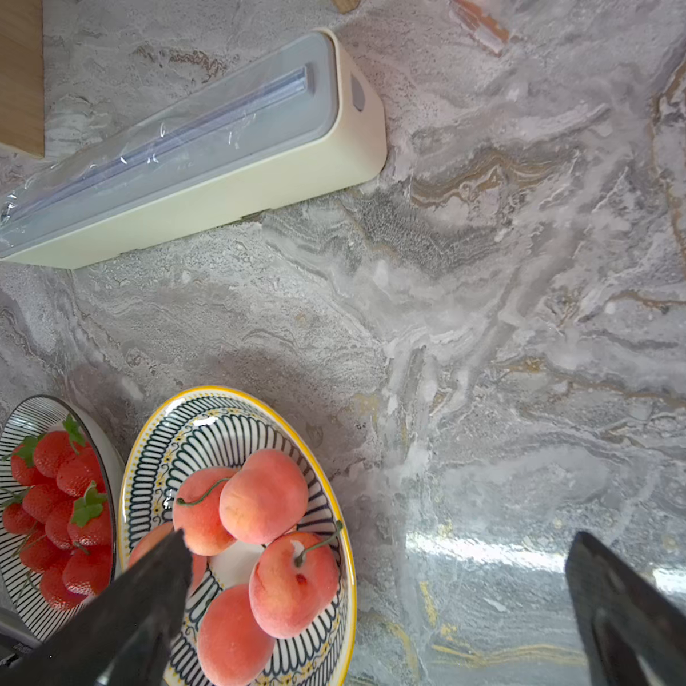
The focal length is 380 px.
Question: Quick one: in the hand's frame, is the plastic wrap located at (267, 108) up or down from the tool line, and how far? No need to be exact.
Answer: 10 centimetres up in the tool frame.

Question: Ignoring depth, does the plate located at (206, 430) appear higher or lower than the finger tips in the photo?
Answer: In the photo, the plate located at (206, 430) appears higher than the finger tips.

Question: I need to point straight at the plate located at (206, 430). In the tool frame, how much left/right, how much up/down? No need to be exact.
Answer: Move the gripper 13 centimetres to the left and 10 centimetres down.

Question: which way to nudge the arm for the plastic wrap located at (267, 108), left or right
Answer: Hmm, left.

